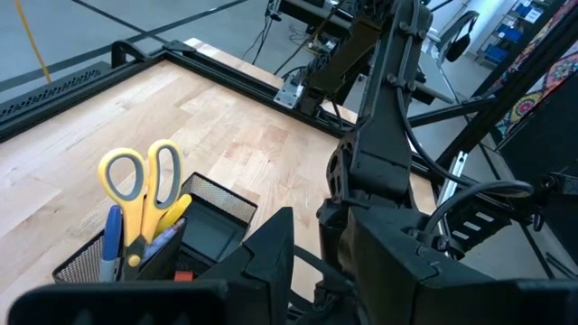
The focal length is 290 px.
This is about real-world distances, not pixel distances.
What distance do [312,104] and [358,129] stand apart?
42.5 cm

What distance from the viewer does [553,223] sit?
249.7 centimetres

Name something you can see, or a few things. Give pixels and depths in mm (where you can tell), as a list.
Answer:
- black mesh organizer [212, 221]
- blue pen [110, 239]: 252 mm
- yellow pen [173, 215]: 284 mm

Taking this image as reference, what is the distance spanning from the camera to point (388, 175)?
274mm

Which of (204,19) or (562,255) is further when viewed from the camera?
(204,19)

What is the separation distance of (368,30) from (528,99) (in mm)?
3791

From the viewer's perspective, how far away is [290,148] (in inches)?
24.31

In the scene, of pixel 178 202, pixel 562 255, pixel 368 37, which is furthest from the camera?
pixel 562 255

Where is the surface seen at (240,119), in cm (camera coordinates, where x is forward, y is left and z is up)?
(62.5, 10.8, 9.8)

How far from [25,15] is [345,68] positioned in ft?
8.593

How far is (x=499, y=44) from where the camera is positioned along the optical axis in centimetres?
438.5

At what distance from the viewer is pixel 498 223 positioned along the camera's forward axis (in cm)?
74.5

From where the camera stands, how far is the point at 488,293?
41 mm

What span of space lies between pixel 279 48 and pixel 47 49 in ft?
6.870

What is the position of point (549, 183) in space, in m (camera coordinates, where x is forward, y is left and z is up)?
(0.662, -0.591, -0.042)

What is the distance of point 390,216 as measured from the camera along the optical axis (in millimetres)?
219

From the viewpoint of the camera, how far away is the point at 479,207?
2.397 feet

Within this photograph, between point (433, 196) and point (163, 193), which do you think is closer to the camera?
point (163, 193)
